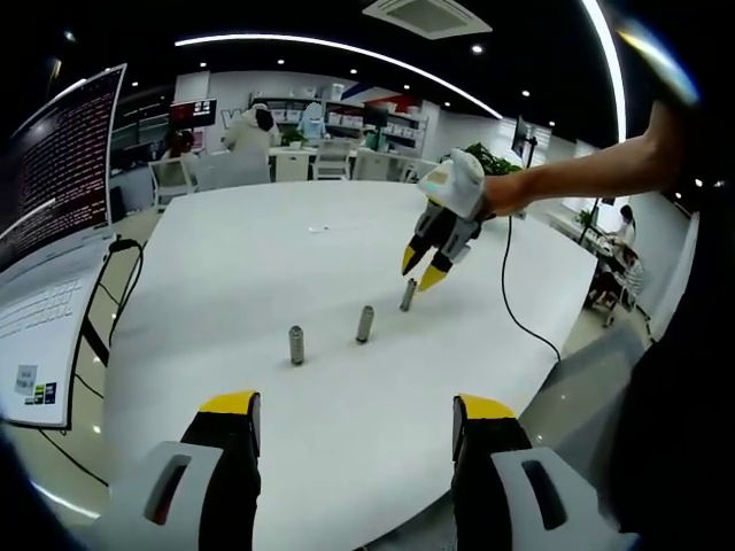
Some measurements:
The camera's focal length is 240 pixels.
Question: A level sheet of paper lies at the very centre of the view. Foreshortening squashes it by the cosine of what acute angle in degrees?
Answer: 58°

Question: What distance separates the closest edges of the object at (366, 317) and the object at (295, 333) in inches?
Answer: 3.0 inches

